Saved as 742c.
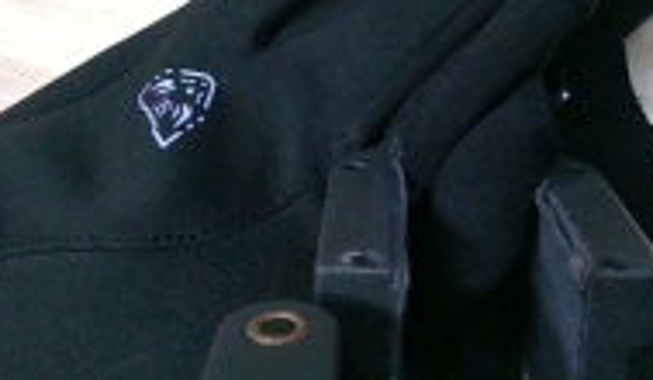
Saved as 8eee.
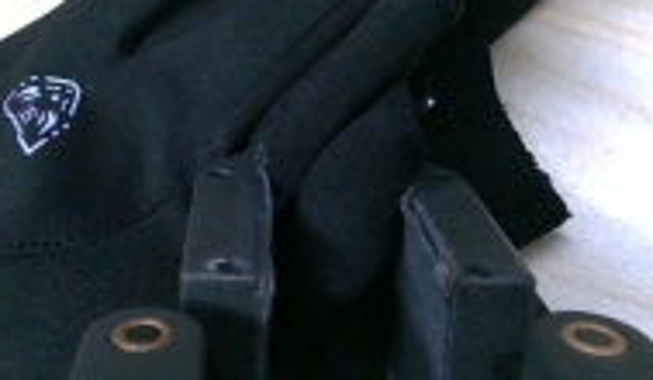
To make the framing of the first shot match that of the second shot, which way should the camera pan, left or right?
Right.
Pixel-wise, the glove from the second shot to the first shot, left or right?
Right.
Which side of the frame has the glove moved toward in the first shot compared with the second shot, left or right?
Right.
